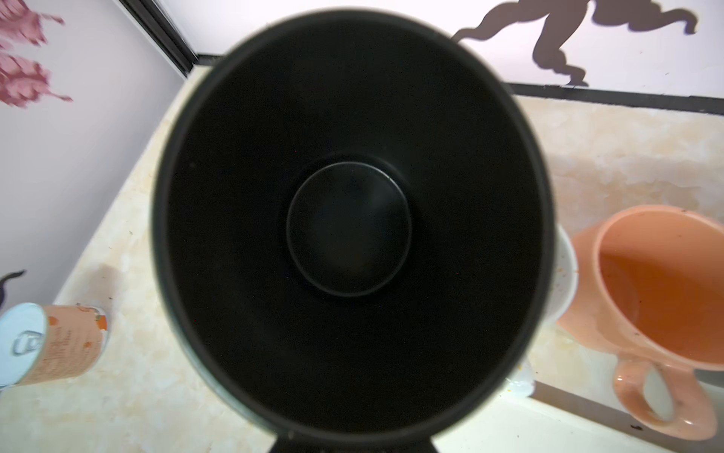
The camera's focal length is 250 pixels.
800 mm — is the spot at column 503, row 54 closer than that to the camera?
yes
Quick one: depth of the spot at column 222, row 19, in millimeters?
about 405 mm
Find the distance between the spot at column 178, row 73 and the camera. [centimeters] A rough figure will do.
about 49 cm
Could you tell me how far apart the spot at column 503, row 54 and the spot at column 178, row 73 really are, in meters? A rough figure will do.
about 0.56 m
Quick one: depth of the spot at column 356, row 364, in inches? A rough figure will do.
about 3 in
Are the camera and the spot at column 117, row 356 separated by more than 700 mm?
no
